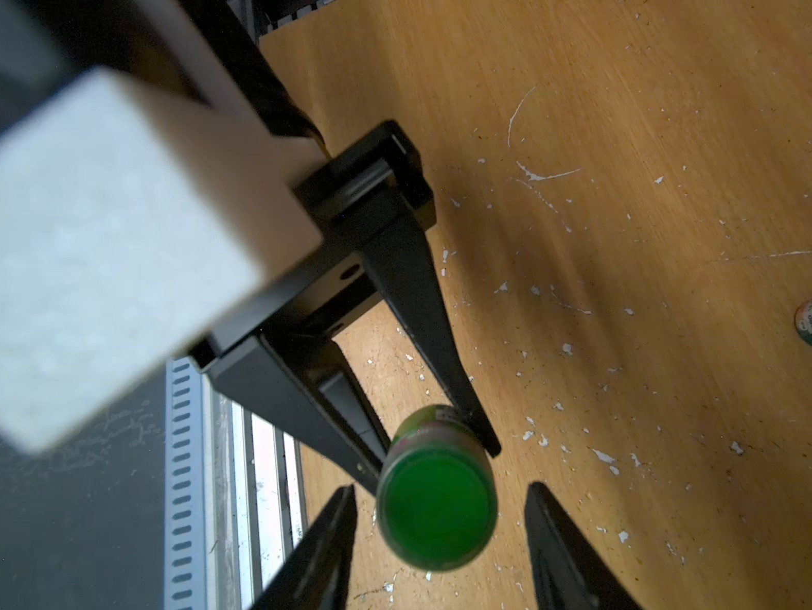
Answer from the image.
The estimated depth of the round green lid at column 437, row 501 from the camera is 8.7cm.
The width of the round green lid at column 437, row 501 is 3.0cm.
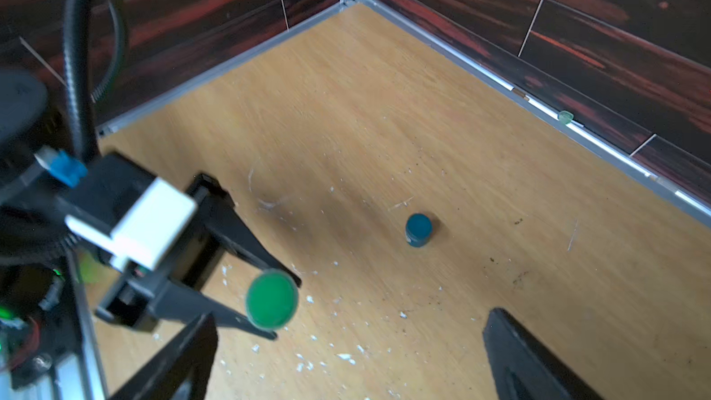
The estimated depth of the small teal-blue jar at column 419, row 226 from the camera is 38.8cm.
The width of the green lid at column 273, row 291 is 3.1cm.
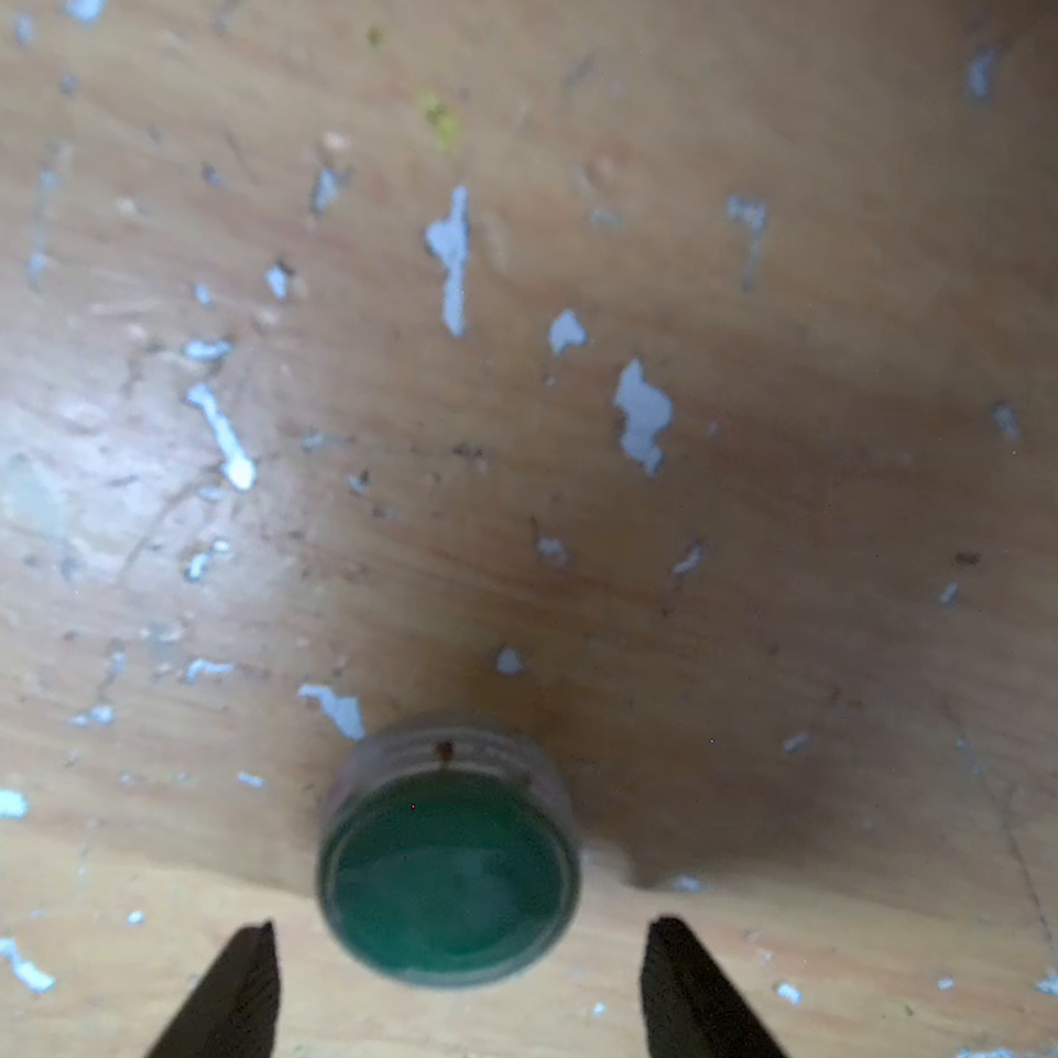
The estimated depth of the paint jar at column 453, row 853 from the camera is 8.4cm.
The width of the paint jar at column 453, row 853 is 3.1cm.
